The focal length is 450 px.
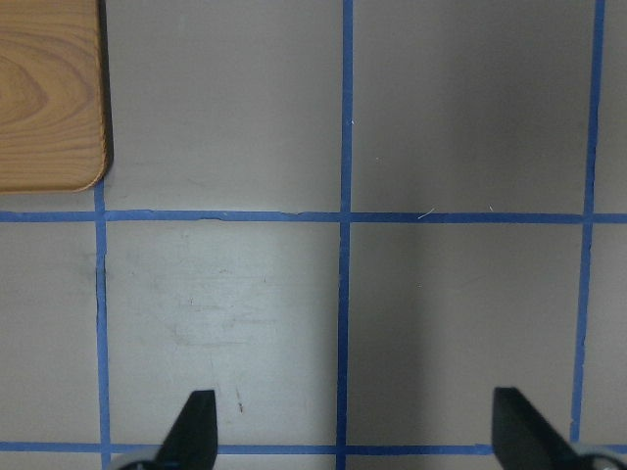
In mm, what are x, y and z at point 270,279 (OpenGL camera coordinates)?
(-47, -45, -451)

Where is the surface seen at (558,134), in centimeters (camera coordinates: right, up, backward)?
(23.6, 9.7, -44.2)

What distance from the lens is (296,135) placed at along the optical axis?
0.441 meters

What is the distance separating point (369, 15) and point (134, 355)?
0.407m

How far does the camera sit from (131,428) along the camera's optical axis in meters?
0.461

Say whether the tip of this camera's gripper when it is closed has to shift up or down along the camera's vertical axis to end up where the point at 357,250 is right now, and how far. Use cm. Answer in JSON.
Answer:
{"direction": "up", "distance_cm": 4.2}

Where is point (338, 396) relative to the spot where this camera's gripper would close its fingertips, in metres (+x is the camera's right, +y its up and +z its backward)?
(0.009, -0.106, -0.300)

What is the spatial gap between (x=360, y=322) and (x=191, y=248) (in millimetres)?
183

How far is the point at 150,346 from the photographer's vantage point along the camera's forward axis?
0.455m

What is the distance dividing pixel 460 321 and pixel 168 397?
305 mm

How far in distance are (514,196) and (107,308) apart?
42.0 cm

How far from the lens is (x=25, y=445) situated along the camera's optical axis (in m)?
0.462

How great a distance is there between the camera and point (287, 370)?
45.8 centimetres

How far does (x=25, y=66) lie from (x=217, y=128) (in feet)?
0.628

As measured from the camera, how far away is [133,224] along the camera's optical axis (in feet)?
1.464

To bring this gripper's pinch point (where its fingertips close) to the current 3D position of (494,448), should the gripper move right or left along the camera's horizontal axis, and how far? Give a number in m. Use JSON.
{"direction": "right", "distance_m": 0.044}

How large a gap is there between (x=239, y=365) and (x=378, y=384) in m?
0.142

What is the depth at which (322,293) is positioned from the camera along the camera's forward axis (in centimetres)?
45.3

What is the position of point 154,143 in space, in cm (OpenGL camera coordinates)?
(-15.9, 8.8, -44.1)

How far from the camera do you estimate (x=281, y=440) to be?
0.463 metres

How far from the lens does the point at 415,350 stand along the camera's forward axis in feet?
1.501

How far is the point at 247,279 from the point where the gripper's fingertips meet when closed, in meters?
0.302
